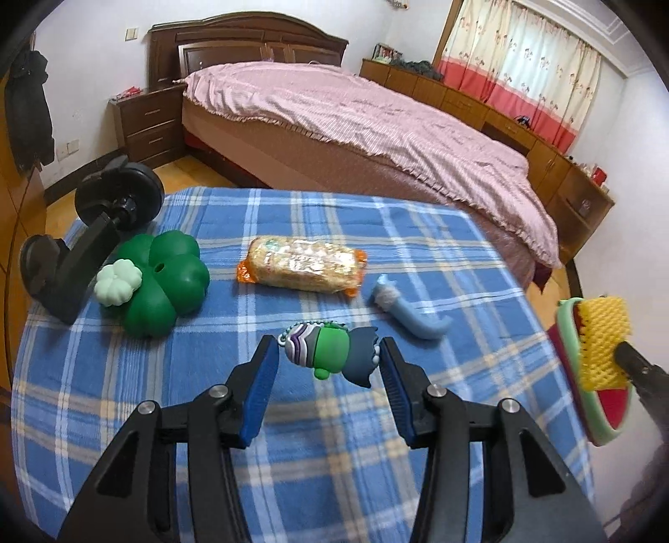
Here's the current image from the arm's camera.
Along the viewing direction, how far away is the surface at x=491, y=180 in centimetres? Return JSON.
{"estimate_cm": 64.7}
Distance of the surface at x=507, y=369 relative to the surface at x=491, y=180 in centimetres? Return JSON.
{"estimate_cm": 68.4}
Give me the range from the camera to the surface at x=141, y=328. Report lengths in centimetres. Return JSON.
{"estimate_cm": 13.5}
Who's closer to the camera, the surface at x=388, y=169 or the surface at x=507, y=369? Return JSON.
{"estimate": "surface at x=507, y=369"}
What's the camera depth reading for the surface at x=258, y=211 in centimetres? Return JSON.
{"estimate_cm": 25.7}
